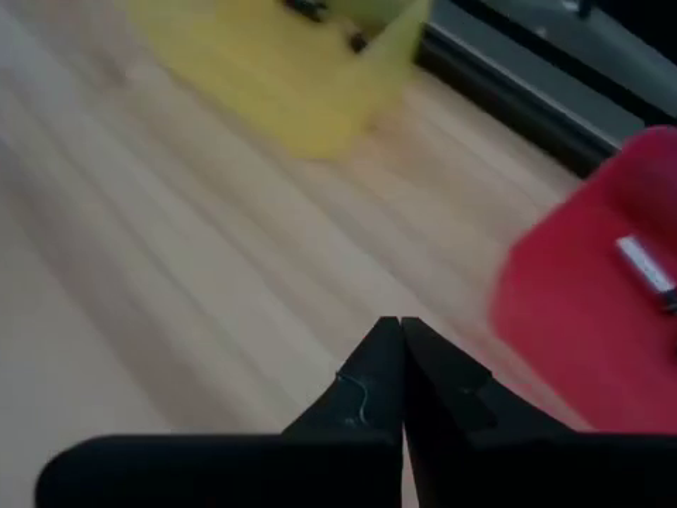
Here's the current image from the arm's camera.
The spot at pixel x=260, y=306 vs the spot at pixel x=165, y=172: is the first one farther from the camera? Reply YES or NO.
NO

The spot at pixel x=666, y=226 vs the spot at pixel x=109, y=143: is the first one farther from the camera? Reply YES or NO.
NO

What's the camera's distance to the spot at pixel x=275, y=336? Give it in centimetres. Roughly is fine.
25 cm

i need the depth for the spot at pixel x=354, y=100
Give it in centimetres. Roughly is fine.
27 cm

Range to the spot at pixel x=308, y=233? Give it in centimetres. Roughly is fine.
28 cm

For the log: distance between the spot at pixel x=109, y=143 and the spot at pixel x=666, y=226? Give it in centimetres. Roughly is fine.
35 cm

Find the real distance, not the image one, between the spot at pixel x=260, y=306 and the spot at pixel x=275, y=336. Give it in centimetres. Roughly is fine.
2 cm

